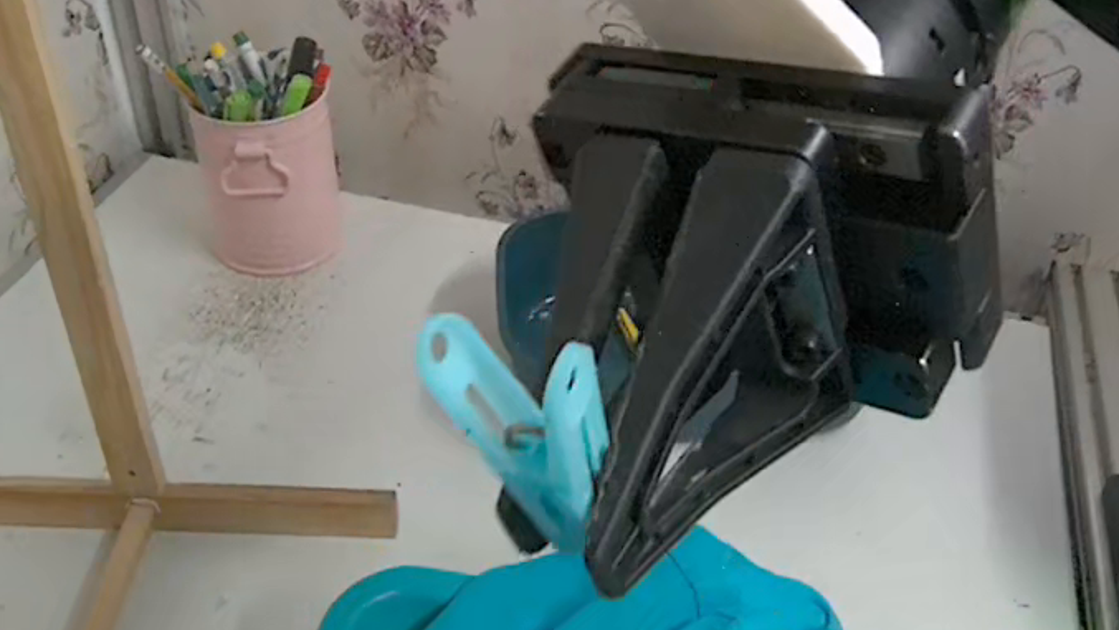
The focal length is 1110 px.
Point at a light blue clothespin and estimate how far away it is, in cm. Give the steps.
Position in the image: (538, 437)
Opposite edges: (481, 453), (594, 362)
Apparent span = √((594 - 481)² + (453 - 362)²) = 145 px
True span ≈ 2.7 cm
Depth = focal length · true span / apparent span = 1110 · 2.7 / 145 = 20.7 cm
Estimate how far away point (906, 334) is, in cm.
23.9
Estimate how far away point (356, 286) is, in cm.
77.9
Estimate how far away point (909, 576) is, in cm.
62.1
